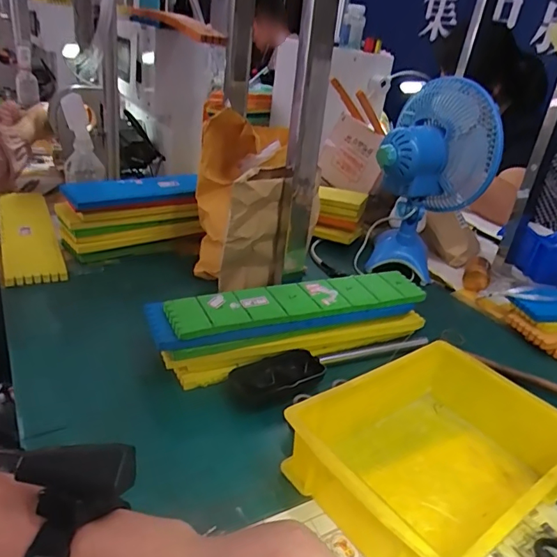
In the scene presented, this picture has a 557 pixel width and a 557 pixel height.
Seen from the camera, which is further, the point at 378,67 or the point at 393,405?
the point at 378,67

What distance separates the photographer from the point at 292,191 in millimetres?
605

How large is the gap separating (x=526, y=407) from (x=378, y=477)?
16.7 centimetres

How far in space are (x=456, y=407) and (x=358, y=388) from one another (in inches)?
5.71

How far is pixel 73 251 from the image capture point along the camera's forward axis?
2.382ft

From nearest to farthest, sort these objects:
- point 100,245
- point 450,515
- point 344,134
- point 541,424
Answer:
point 450,515 < point 541,424 < point 100,245 < point 344,134

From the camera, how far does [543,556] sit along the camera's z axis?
13.86 inches

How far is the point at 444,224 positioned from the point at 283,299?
0.488 metres

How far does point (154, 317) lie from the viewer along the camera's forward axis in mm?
540

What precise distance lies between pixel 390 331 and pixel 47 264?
0.496 m

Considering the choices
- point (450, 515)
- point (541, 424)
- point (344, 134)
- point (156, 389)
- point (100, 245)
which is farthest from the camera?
point (344, 134)

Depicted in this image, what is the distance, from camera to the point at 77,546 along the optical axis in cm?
29.0

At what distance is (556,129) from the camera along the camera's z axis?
0.803 m

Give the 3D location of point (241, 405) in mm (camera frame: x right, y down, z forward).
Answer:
(-39, 136, 506)

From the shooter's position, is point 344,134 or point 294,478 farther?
point 344,134

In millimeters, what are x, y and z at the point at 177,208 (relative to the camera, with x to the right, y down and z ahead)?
(-169, -116, 792)

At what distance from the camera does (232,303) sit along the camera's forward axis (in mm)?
559

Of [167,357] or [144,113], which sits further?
[144,113]

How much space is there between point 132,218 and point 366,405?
472mm

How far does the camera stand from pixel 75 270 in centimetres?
71.9

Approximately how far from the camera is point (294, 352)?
575 millimetres

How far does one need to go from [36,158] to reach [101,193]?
0.533 m

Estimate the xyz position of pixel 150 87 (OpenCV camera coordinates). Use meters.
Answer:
(-0.273, -0.408, 1.014)
